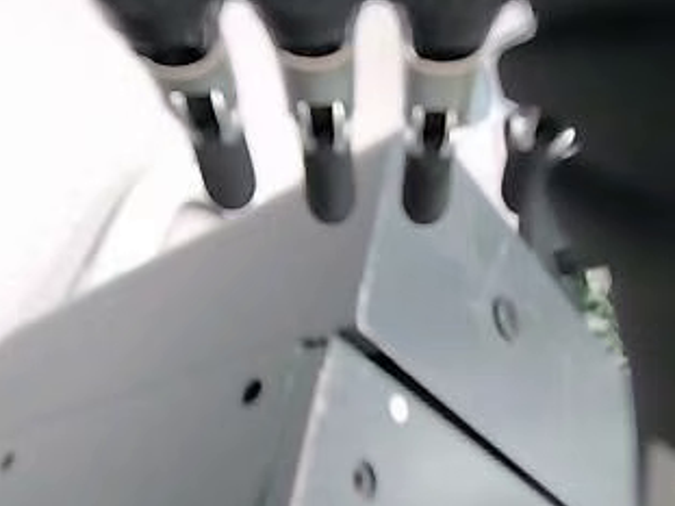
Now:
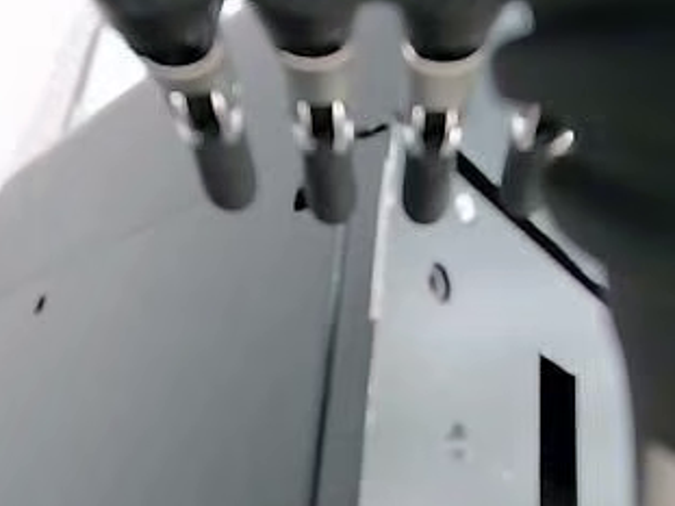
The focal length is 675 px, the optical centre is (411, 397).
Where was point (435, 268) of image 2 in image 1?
[362, 466]
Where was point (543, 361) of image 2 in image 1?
out of view
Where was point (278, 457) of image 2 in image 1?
out of view
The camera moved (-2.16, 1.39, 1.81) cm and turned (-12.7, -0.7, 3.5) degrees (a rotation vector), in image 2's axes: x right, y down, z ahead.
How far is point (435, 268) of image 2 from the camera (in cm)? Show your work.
In image 1: (362, 466)
Lens distortion: small
Corrected for the turn = (362, 466) rotated by (12.7, 0.7, -3.5) degrees = (370, 318)
Shift in x = 370 - 435 = -65 px
Pixels from centre = 370 - 411 = -41 px
Depth = (focal length * move right - pixels from centre * move ahead) / shift = (675 * (-2.16) - (-41) * 1.81) / (-65) = (-1458 - (-74.21)) / (-65) = -1383.79 / (-65) = 21.3 cm
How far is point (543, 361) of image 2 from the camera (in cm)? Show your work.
In image 1: out of view, so can't triangulate
Estimated depth ~ 26.6 cm
